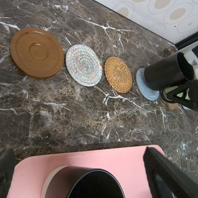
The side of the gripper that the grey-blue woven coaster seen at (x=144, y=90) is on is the right.
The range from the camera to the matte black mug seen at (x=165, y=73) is 36.1 cm.
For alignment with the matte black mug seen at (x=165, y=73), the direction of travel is right.
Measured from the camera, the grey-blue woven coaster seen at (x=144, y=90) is 41.7 cm away.
